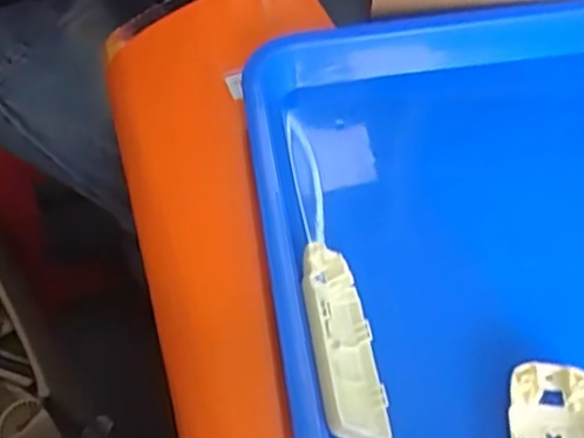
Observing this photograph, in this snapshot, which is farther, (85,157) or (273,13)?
(85,157)

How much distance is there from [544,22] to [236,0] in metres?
0.24

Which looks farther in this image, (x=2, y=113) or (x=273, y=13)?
(x=2, y=113)

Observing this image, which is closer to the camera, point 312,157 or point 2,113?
point 312,157

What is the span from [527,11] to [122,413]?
0.79 meters

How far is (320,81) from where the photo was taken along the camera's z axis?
531 millimetres

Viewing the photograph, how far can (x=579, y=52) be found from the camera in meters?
0.54

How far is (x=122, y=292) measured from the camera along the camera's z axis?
1.08m

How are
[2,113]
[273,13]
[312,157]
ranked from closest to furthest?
[312,157]
[273,13]
[2,113]

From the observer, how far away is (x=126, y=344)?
1.05 meters

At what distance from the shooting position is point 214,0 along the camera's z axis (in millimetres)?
600

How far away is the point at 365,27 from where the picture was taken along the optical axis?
1.735 ft

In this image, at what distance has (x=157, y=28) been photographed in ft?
1.96

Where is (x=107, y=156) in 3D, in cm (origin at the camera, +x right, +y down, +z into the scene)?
(-19.4, -6.6, 75.8)

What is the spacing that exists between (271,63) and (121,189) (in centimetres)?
28.3

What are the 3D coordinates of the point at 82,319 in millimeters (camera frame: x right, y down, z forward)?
(-311, 147, 1093)

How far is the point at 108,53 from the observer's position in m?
0.61

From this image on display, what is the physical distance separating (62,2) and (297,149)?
1.262ft

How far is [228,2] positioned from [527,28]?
0.777 ft

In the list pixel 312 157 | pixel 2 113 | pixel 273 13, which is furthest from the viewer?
pixel 2 113

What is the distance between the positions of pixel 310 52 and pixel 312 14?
13.1 centimetres

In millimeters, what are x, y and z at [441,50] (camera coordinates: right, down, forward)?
(108, -124, 539)

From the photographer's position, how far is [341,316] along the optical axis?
0.43m
